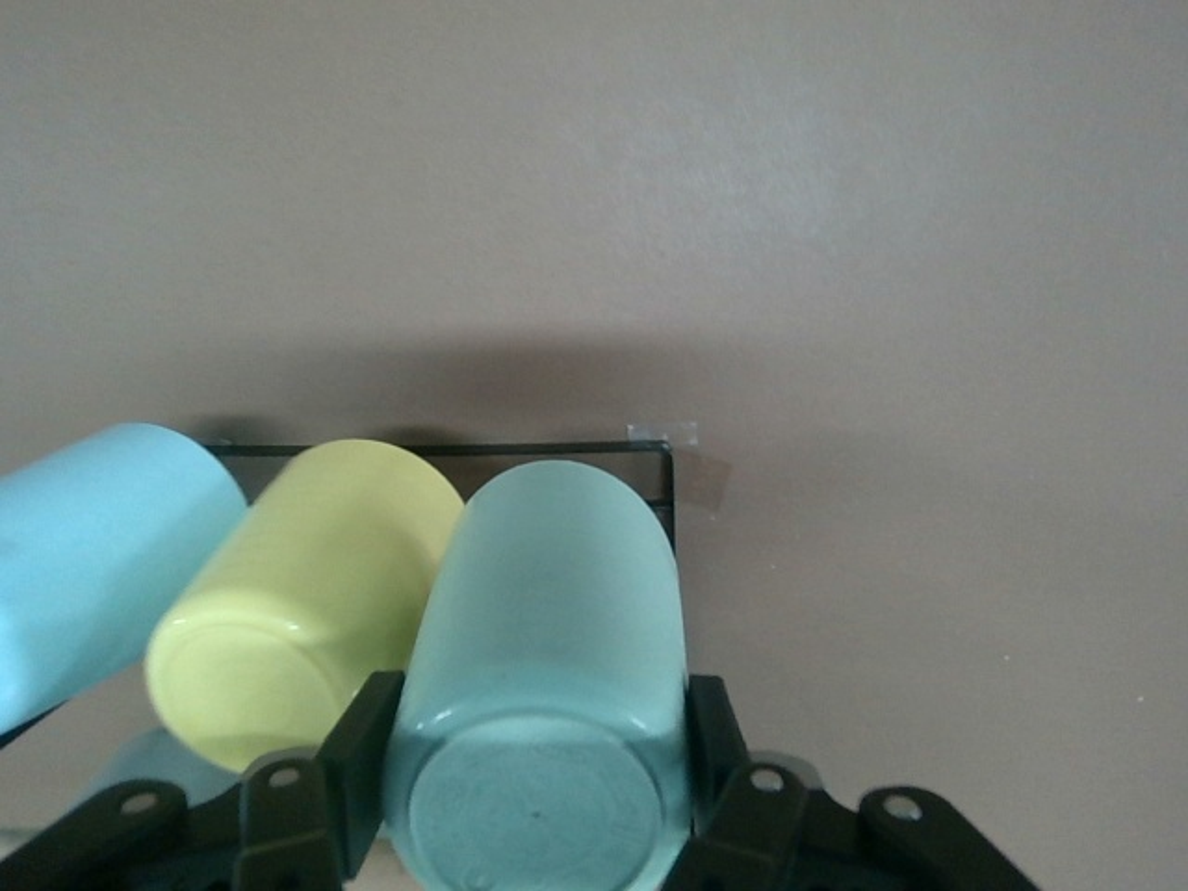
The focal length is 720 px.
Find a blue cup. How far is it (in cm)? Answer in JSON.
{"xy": [84, 559], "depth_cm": 19.5}
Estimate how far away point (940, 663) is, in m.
0.336
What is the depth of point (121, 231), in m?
0.302
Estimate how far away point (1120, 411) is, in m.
0.303
